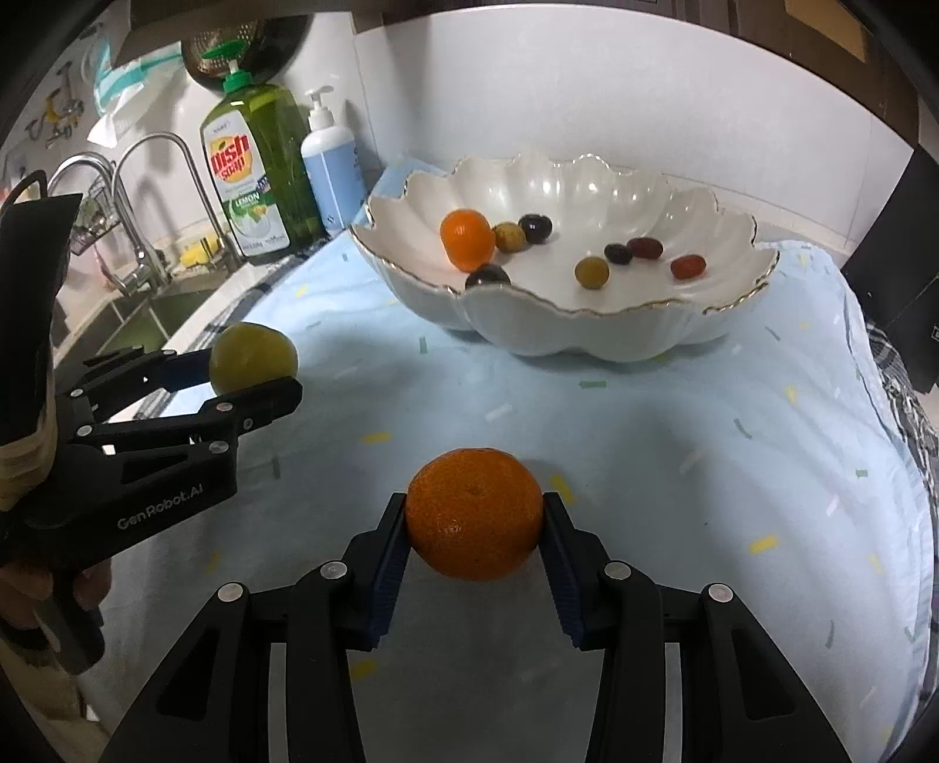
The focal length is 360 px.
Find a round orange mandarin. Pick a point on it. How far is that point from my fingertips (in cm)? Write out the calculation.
Where the fingertips would meet: at (477, 503), depth ≈ 12.9 cm
Round orange mandarin: at (475, 512), depth ≈ 9.7 cm
Ahead = object depth − fingertip depth = 9.7 − 12.9 = -3.2 cm
Right of the fingertips ≈ -0.1 cm
Down from the fingertips ≈ -0.7 cm
Distance = √(ahead² + right² + down²) = √((-3.2)² + (-0.1)² + (-0.7)²) = 3.3 cm
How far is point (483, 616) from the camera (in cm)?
11.7
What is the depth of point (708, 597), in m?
0.061
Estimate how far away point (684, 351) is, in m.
0.191
